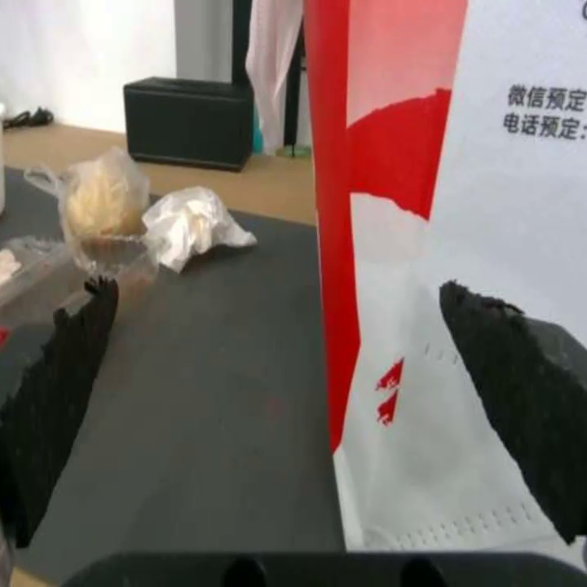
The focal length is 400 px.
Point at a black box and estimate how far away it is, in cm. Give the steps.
Location: (192, 123)
Endpoints: (126, 116), (252, 129)
Size in pixels = √((252 - 126)² + (129 - 116)²) = 127 px
Real size ≈ 21.3 cm
Distance = focal length × real size / size in pixels = 400 × 21.3 / 127 = 67.1 cm
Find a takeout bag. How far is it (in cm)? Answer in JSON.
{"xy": [475, 123], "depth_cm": 12.3}
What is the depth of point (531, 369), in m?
0.087
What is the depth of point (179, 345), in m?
0.316
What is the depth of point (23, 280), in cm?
34.3
